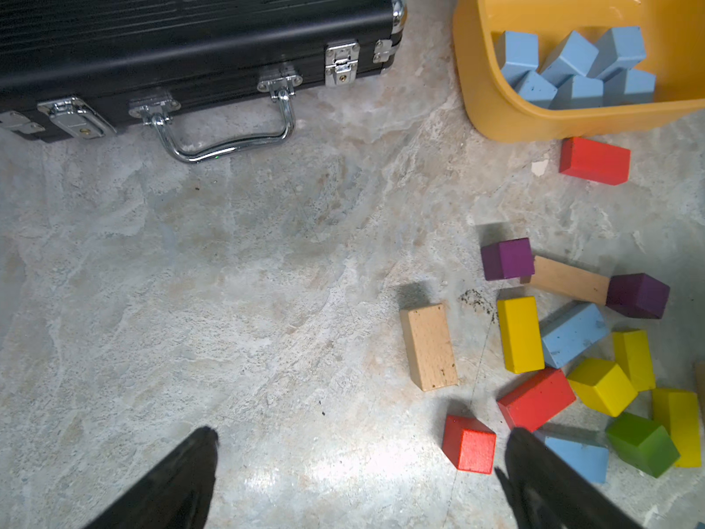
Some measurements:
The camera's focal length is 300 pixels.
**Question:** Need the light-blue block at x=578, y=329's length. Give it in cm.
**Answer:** 6.4 cm

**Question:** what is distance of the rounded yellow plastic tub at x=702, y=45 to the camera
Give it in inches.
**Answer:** 11.2 in

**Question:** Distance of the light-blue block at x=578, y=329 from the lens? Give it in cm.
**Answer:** 26.4 cm

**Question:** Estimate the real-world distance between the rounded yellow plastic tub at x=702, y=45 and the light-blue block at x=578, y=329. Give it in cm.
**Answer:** 28.5 cm

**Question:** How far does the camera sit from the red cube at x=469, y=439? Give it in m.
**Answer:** 0.229 m

